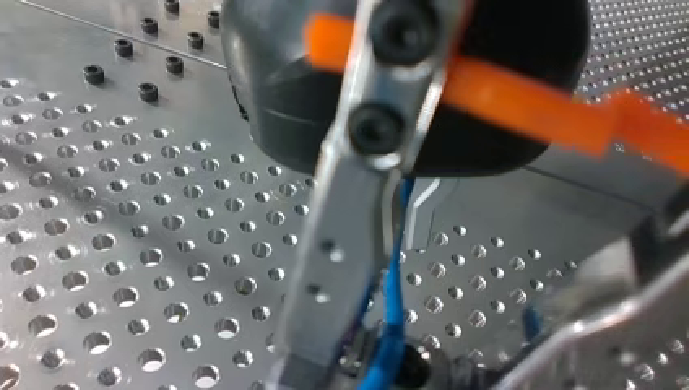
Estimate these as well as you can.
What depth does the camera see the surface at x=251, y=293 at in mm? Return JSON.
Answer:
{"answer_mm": 203}
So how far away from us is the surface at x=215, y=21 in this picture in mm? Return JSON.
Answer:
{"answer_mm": 328}
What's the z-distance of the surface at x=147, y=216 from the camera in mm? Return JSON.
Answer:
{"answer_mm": 215}
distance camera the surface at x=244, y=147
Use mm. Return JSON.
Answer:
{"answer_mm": 259}
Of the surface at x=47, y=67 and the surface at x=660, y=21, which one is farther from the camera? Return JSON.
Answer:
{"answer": "surface at x=660, y=21"}
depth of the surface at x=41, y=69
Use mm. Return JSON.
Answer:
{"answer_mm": 262}
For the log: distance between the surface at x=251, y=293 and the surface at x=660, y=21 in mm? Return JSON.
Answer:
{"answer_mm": 552}
